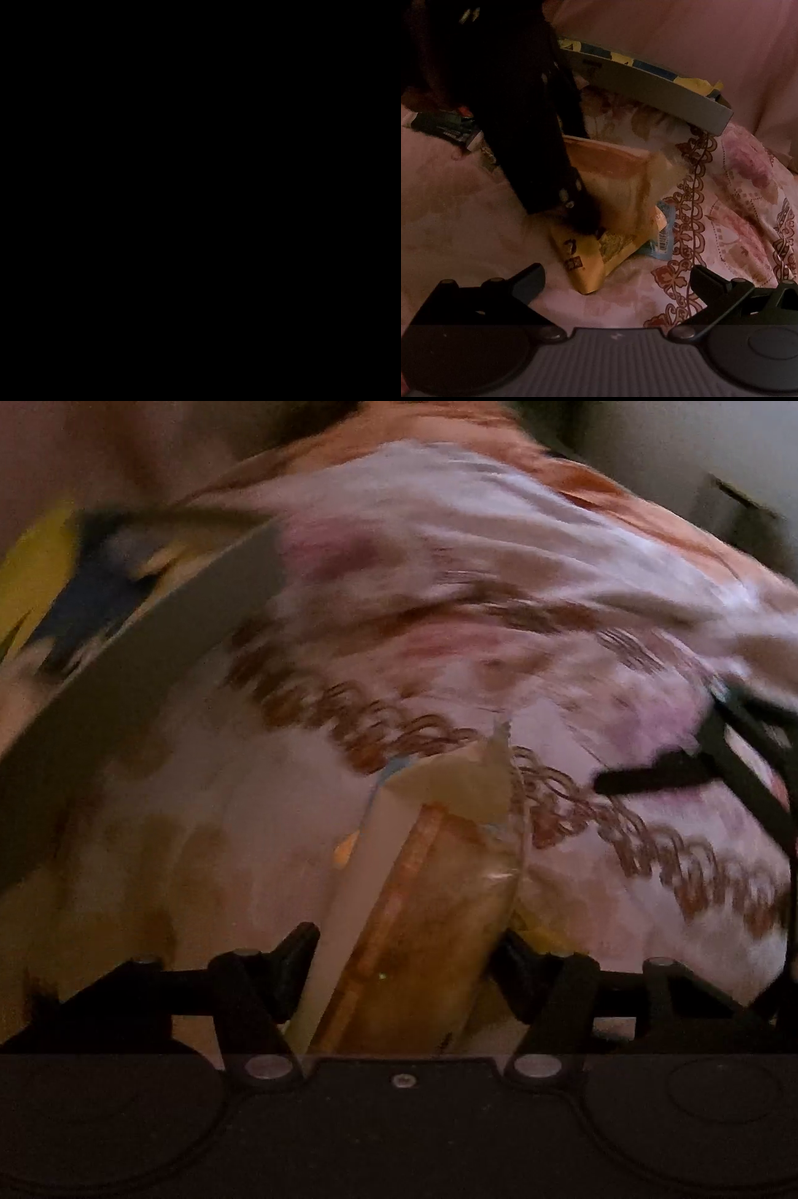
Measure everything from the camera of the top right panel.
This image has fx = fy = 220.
| the floral bedspread near (752, 214) z-depth | 232 millimetres |
| the spot at pixel (499, 203) depth value | 183 millimetres |
| measured depth of the yellow packet near (590, 259) | 156 millimetres |
| the spot at pixel (726, 84) ↔ the spot at pixel (710, 88) distance | 147 millimetres |
| the grey tray near (655, 89) camera distance | 208 millimetres |
| the blue wrapper near (664, 238) camera distance | 190 millimetres |
